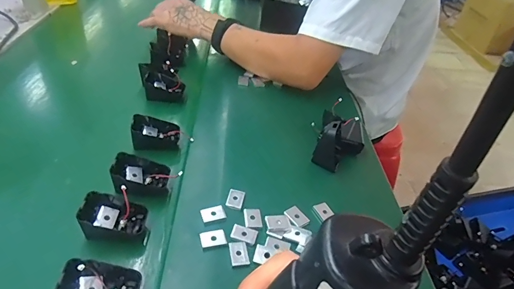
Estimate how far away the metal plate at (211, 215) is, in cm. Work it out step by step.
Opposite edges: (201, 216), (224, 211)
Actual size ≈ 2.9 cm
Size in pixels = √((224 − 201)² + (216 − 211)²) = 24 px
Focal length ≈ 350 px
Depth = focal length × actual size / size in pixels = 350 × 2.9 / 24 = 42.3 cm
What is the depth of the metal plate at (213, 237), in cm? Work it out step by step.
Opposite edges: (200, 241), (225, 236)
Actual size ≈ 2.9 cm
Size in pixels = √((225 − 200)² + (241 − 236)²) = 25 px
Depth = focal length × actual size / size in pixels = 350 × 2.9 / 25 = 40.6 cm
